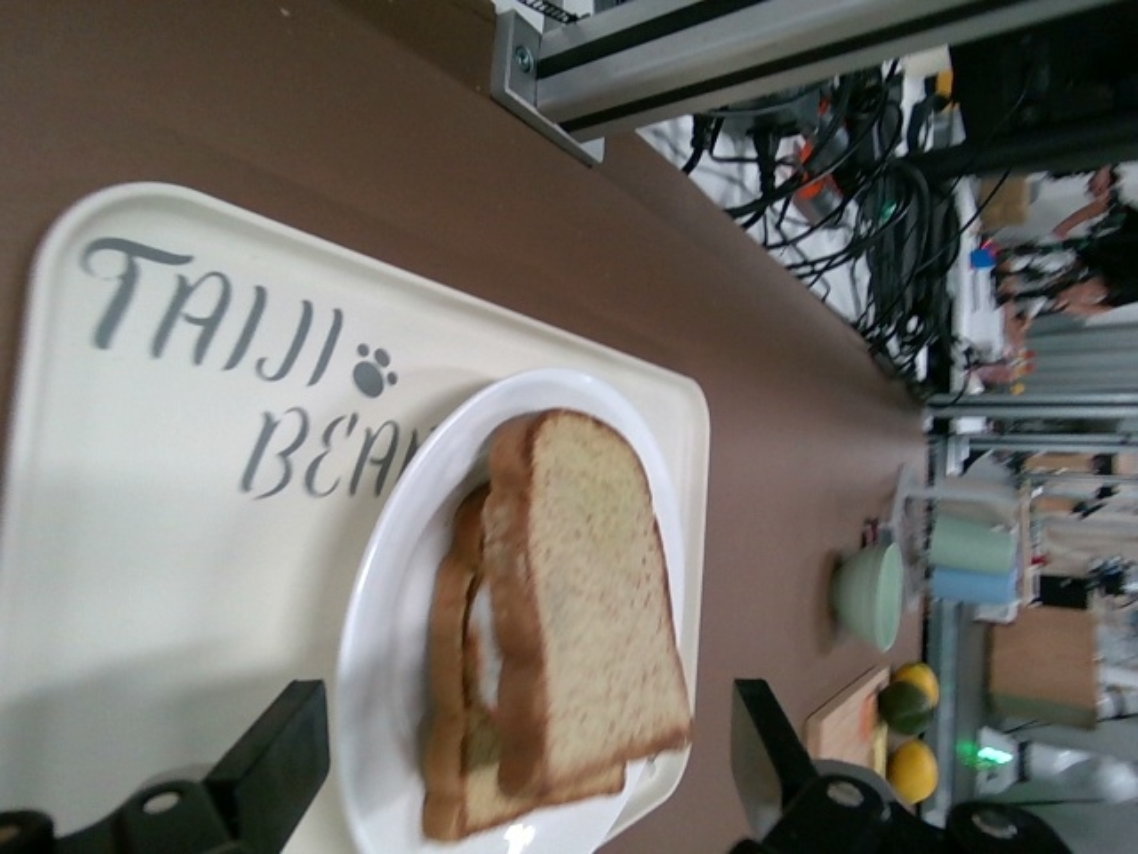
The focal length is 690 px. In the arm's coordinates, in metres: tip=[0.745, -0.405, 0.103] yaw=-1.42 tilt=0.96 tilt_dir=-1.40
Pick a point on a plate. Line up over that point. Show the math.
Plate: at (381, 675)
Going straight down, the gripper lands at: (278, 617)
Gap right in the image ≈ 0.037 m
Gap up in the image ≈ -0.033 m
Image right, in the arm's axes = (cos(yaw), sin(yaw)) = (cos(-1.42), sin(-1.42)) = (0.150, -0.989)
Image up, in the arm's axes = (-sin(yaw), cos(yaw)) = (0.989, 0.150)
Move = gap right × image right + gap up × image up = 0.037 × (0.150, -0.989) + (-0.033) × (0.989, 0.150) = (-0.027, -0.042) m
Goal = tip + move = (0.745, -0.405) + (-0.027, -0.042) = (0.718, -0.447) m
Distance to move = √((-0.027)² + (-0.042)²) = 0.050 m
Lined up before moving (within 0.02 m)? 0.050 ≥ 0.02, so no
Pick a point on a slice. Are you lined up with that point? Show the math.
Slice: at (591, 689)
Going straight down, the gripper lands at: (278, 617)
Gap right in the image ≈ 0.072 m
Gap up in the image ≈ -0.034 m
Image right, in the arm's axes = (cos(yaw), sin(yaw)) = (cos(-1.42), sin(-1.42)) = (0.150, -0.989)
Image up, in the arm's axes = (-sin(yaw), cos(yaw)) = (0.989, 0.150)
Move = gap right × image right + gap up × image up = 0.072 × (0.150, -0.989) + (-0.034) × (0.989, 0.150) = (-0.023, -0.076) m
Goal = tip + move = (0.745, -0.405) + (-0.023, -0.076) = (0.722, -0.481) m
Distance to move = √((-0.023)² + (-0.076)²) = 0.079 m
Lined up (within 0.02 m)? 0.079 ≥ 0.02, so no
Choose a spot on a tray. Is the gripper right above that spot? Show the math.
Tray: at (235, 381)
Going straight down, the gripper lands at: (278, 617)
Gap right in the image ≈ -0.010 m
Gap up in the image ≈ 0.076 m
Image right, in the arm's axes = (cos(yaw), sin(yaw)) = (cos(-1.42), sin(-1.42)) = (0.150, -0.989)
Image up, in the arm's axes = (-sin(yaw), cos(yaw)) = (0.989, 0.150)
Move = gap right × image right + gap up × image up = -0.010 × (0.150, -0.989) + 0.076 × (0.989, 0.150) = (0.074, 0.021) m
Goal = tip + move = (0.745, -0.405) + (0.074, 0.021) = (0.819, -0.384) m
Distance to move = √(0.074² + 0.021²) = 0.077 m
Lined up (within 0.02 m)? 0.077 ≥ 0.02, so no
